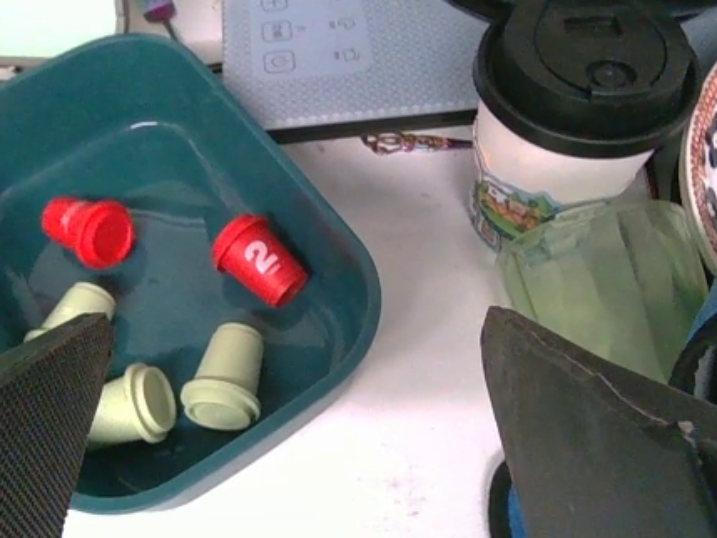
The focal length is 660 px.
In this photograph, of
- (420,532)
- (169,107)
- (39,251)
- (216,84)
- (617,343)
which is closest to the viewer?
(617,343)

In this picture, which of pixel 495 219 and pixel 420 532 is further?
pixel 495 219

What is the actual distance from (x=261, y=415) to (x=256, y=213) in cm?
11.4

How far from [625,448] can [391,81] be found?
0.296 m

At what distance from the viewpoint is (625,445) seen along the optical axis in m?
0.089

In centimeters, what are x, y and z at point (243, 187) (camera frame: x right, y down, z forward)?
(-6.5, -4.5, 36.2)

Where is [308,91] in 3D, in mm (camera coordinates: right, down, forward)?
(-28, -97, 354)

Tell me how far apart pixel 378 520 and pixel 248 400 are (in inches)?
3.06

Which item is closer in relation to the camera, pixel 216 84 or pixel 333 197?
pixel 216 84

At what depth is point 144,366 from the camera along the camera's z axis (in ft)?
0.961

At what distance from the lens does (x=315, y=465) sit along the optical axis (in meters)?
0.302

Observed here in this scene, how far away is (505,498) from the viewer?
0.292 metres

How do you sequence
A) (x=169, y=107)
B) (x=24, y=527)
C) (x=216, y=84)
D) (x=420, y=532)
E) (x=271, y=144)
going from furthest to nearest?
(x=169, y=107) > (x=216, y=84) > (x=271, y=144) > (x=420, y=532) > (x=24, y=527)

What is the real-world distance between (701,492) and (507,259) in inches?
8.98

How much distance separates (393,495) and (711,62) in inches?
11.16

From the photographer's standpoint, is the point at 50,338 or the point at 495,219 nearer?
the point at 50,338

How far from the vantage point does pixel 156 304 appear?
1.111 ft

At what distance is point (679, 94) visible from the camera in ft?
0.870

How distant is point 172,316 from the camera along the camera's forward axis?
1.100 feet

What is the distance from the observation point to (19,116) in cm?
34.8

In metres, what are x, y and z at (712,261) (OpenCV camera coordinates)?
(0.150, -0.003, 0.293)

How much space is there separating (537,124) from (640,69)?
4.2 centimetres

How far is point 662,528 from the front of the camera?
81 mm
